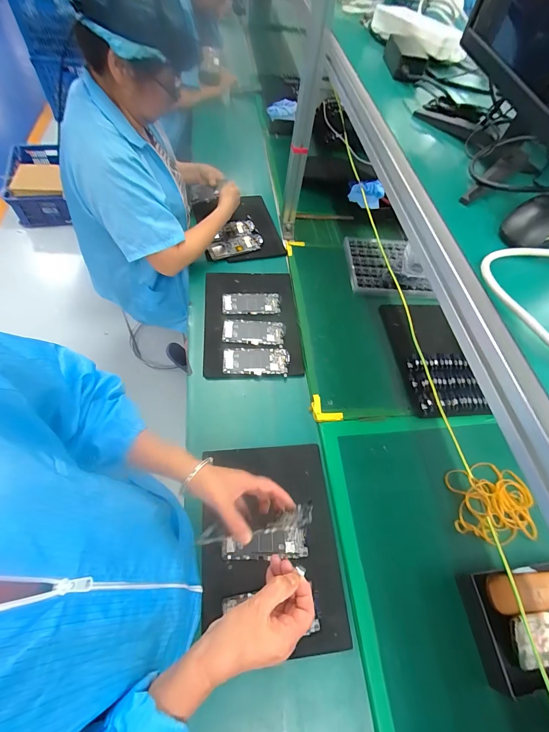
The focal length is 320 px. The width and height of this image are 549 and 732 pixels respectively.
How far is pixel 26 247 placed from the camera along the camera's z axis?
5.371 ft

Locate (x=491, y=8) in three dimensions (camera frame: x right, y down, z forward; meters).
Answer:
(0.398, -0.654, 0.592)

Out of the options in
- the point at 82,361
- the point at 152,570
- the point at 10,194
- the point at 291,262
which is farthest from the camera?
the point at 10,194

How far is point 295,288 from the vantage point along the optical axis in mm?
944

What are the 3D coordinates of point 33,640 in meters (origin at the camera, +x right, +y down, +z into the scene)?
(-0.167, 0.190, 0.224)

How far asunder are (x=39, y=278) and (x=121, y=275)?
1.048 metres

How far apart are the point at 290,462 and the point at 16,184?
1.882 m

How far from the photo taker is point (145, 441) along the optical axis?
0.426 meters

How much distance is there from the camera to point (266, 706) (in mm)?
548

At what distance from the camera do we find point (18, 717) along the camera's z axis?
0.663 feet

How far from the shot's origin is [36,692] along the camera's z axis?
21.7 centimetres

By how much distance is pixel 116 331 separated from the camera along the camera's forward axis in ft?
5.309

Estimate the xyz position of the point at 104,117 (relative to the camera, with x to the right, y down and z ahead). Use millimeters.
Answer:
(-354, -516, 671)

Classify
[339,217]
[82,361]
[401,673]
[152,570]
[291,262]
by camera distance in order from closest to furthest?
[152,570] < [82,361] < [401,673] < [291,262] < [339,217]

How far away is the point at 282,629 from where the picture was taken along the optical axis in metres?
0.319

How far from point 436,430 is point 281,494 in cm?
46.5

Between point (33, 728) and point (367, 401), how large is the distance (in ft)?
2.252

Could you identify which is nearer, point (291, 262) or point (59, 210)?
point (291, 262)

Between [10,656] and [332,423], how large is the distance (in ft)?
1.993

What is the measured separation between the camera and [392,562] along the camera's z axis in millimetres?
618

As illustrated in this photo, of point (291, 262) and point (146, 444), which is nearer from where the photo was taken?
point (146, 444)

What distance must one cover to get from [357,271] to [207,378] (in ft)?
1.832

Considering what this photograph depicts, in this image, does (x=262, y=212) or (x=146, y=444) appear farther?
(x=262, y=212)
